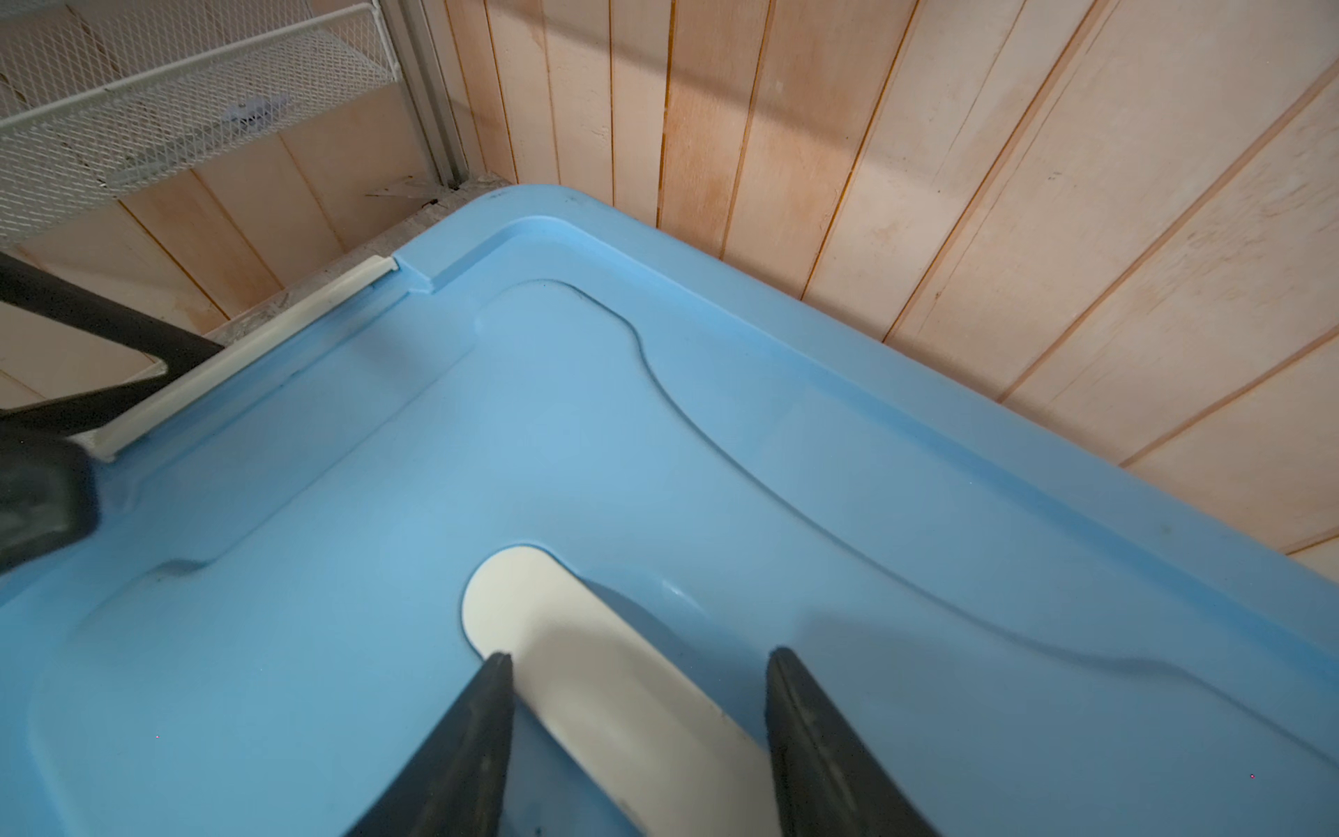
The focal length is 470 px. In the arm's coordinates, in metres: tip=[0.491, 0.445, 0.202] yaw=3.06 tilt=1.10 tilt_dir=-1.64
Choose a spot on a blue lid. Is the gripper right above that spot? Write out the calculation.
Blue lid: pixel (1071, 655)
Going straight down, the gripper lands at: (631, 678)
Gap right in the image ≈ 0.095 m
Gap up in the image ≈ 0.004 m
Image right, in the arm's axes = (cos(yaw), sin(yaw)) = (cos(3.06), sin(3.06)) = (-0.997, 0.082)
Image up, in the arm's axes = (-sin(yaw), cos(yaw)) = (-0.082, -0.997)
Move = gap right × image right + gap up × image up = 0.095 × (-0.997, 0.082) + 0.004 × (-0.082, -0.997) = (-0.095, 0.004) m
Target = tip + move = (0.491, 0.445) + (-0.095, 0.004) = (0.396, 0.449) m
Distance to move = √((-0.095)² + 0.004²) = 0.095 m
Lined up (within 0.02 m)? 0.095 ≥ 0.02, so no
